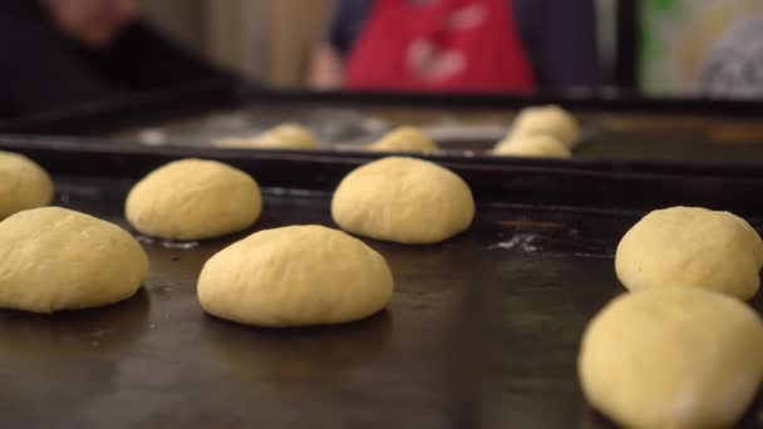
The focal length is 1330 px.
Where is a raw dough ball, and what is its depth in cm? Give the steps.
Position in the image: (296, 279)
Opposite edges: (198, 281), (389, 276)
Size in pixels = √((389 − 198)² + (281 − 276)²) = 191 px
Physical size ≈ 7.5 cm
Distance = focal length × physical size ÷ size in pixels = 1330 × 7.5 ÷ 191 = 52.2 cm
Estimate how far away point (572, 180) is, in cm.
61.1
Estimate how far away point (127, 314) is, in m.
0.530
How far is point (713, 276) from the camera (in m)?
0.525
